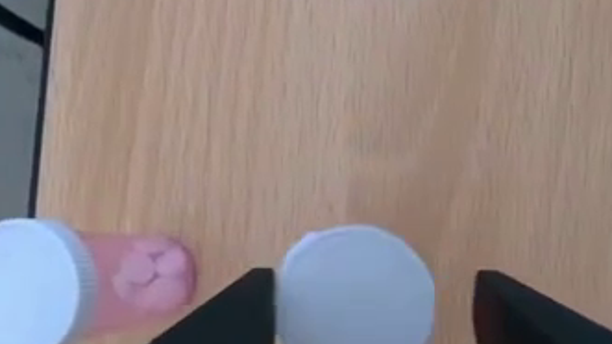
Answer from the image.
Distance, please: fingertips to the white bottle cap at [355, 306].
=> 0.010 meters.
